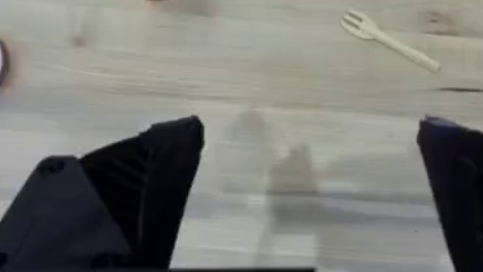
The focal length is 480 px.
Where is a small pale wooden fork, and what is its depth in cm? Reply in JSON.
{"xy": [359, 24], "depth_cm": 50.4}
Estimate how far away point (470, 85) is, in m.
0.501
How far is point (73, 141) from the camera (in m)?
0.479
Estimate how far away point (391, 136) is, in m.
0.489
